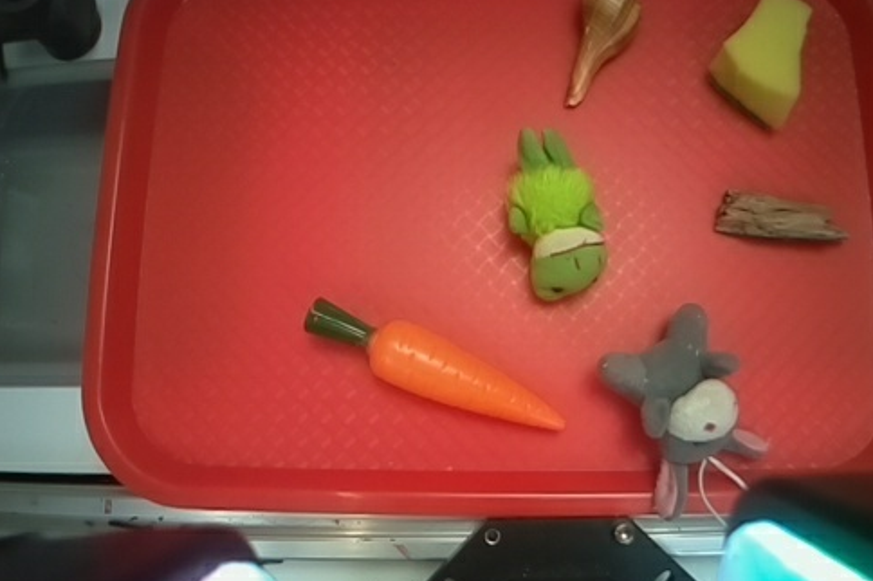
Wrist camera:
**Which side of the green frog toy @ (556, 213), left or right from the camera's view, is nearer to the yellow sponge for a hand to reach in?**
right

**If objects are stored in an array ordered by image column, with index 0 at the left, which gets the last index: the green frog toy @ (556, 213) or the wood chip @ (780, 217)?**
the wood chip

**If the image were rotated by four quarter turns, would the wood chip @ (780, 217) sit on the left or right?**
right

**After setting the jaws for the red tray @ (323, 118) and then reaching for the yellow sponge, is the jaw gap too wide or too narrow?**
too wide

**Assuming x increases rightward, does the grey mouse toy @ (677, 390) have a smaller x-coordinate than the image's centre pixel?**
no

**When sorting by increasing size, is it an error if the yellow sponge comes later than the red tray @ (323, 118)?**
yes

